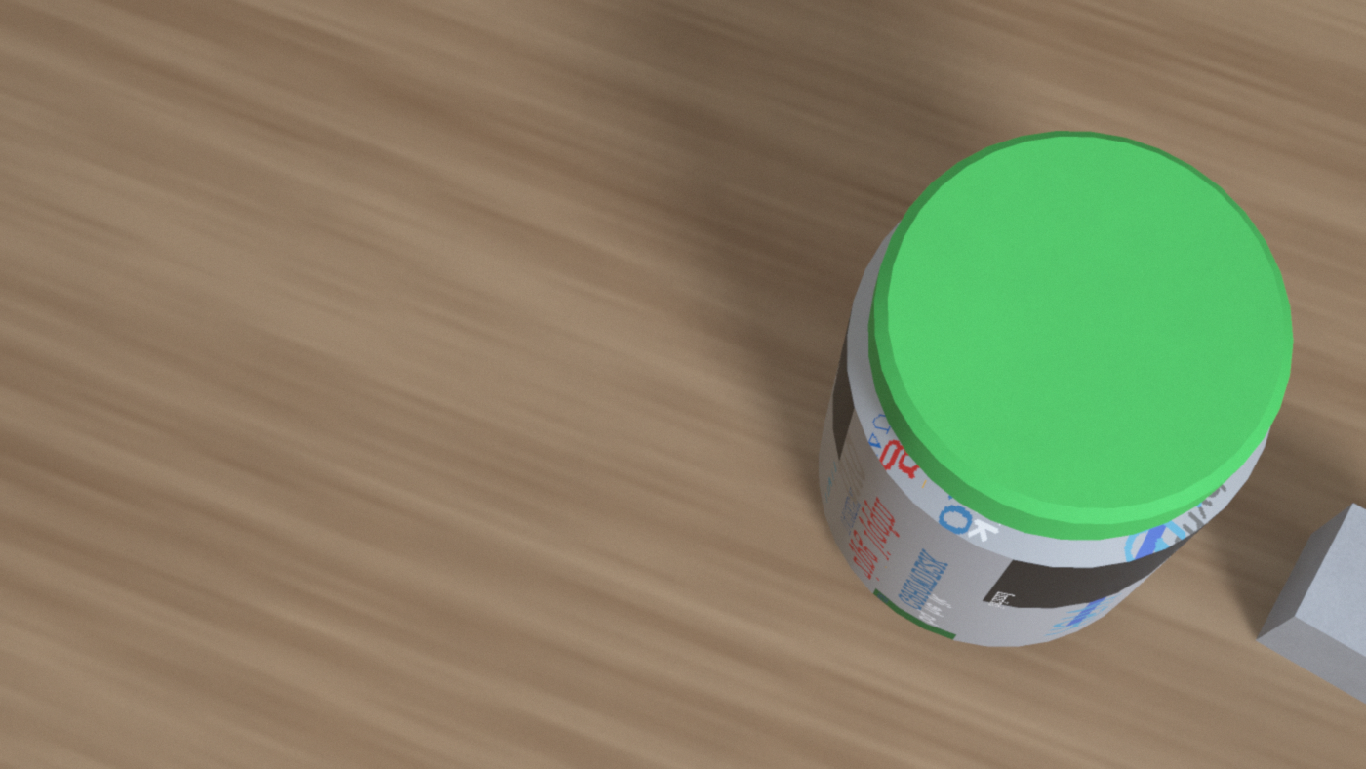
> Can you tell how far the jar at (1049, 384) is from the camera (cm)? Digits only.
29.8
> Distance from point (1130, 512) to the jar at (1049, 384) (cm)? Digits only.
2.3
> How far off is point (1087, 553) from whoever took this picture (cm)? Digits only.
30.8
